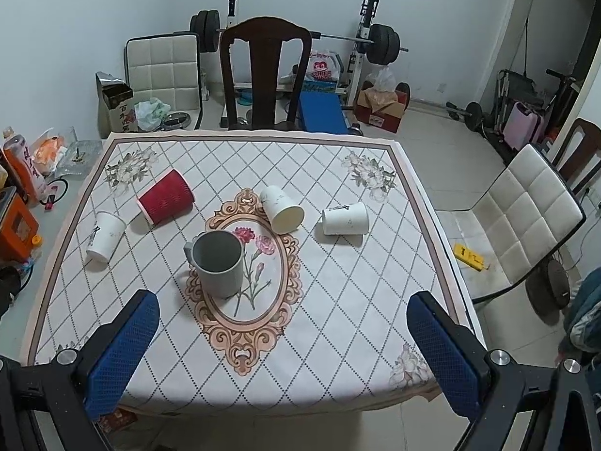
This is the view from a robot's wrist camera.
Would tapping the red ripple paper cup near (169, 196) from the right move it closer to the middle of the image? -> no
Sorting detections by x ascending, would the red ripple paper cup near (169, 196) come after or before an object sitting exactly at the image centre? -> before
